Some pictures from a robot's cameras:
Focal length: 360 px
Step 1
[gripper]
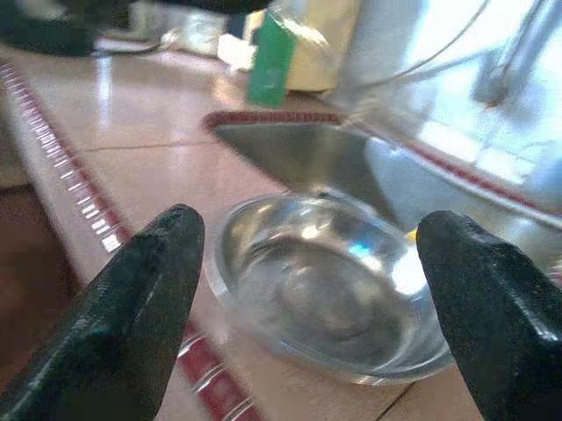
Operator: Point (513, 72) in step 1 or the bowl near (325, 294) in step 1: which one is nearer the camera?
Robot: The bowl near (325, 294) in step 1
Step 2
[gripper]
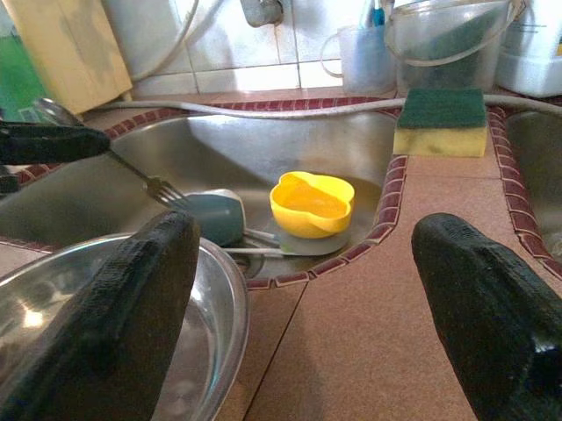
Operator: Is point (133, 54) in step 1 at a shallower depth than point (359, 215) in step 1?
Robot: No
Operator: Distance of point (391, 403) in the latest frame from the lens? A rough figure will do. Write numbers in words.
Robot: Thirteen centimetres
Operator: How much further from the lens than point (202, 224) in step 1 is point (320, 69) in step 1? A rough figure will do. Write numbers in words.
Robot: Fifty-seven centimetres
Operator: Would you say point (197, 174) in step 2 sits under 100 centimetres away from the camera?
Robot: Yes
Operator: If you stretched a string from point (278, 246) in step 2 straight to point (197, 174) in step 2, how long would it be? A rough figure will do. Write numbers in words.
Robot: Twenty-one centimetres
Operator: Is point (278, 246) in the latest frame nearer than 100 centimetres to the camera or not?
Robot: Yes
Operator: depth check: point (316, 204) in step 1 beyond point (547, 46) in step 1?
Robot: No
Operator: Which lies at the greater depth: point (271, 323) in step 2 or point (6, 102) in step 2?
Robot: Point (6, 102) in step 2
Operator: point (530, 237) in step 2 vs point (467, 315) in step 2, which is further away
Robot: Point (530, 237) in step 2
